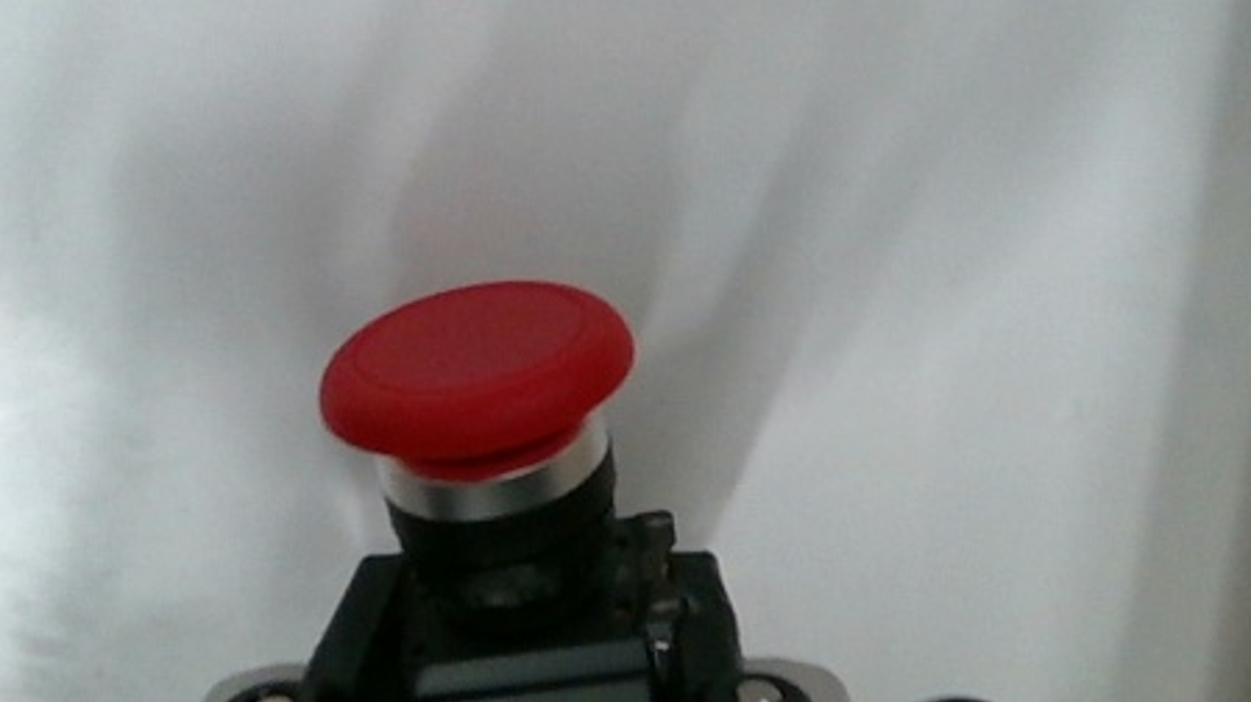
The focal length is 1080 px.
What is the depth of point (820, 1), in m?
0.169
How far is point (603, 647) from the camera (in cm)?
13.2
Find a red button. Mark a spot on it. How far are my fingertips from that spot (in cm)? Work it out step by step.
Where the fingertips would meet: pixel (537, 608), depth ≈ 16.4 cm
Red button: pixel (475, 380), depth ≈ 13.1 cm
Forward = object depth - fingertip depth = 13.1 - 16.4 = -3.3 cm
Right of the fingertips ≈ -0.5 cm
Down from the fingertips ≈ -4.0 cm
Straight-line distance = √(forward² + right² + down²) = √((-3.3)² + (-0.5)² + (-4.0)²) = 5.2 cm
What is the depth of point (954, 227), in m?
0.182
